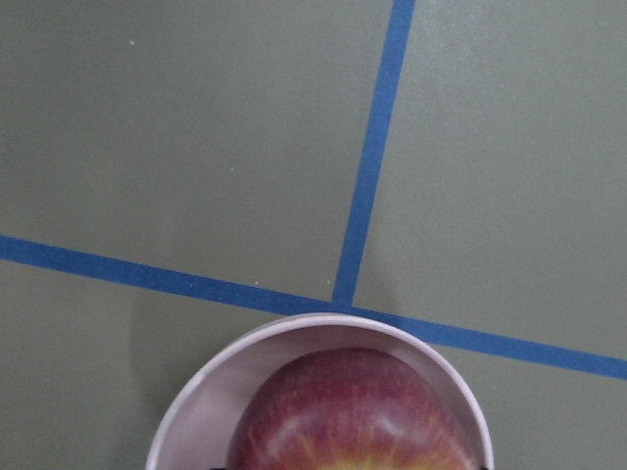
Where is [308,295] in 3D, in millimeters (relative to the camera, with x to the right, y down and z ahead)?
(-2, 26, 206)

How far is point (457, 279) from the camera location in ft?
0.705

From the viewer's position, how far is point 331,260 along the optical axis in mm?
206

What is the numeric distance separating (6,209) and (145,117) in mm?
69

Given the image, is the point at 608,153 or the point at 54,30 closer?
the point at 54,30

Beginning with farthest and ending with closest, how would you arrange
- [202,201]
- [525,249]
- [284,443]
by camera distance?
[525,249]
[202,201]
[284,443]

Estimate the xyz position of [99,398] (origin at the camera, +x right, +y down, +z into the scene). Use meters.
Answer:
(-0.093, 0.070, 0.197)

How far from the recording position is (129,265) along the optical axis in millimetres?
194

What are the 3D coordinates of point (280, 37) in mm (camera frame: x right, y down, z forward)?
(-14, -86, 195)

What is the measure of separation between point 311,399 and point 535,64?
0.595ft

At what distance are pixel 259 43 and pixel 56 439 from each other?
0.629ft

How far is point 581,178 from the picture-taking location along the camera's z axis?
0.718ft

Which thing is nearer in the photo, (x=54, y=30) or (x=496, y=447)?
(x=54, y=30)

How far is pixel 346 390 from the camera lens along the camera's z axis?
5.56 inches

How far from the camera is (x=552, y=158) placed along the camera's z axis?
0.216 meters

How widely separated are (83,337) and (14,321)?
0.095 ft

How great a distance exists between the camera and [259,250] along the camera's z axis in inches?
7.93

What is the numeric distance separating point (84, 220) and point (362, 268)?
0.401ft

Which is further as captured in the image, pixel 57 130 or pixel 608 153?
pixel 608 153

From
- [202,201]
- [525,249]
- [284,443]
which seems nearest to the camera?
[284,443]

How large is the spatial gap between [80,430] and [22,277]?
0.071 metres

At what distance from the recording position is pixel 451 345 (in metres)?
0.217

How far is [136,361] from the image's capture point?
0.197m
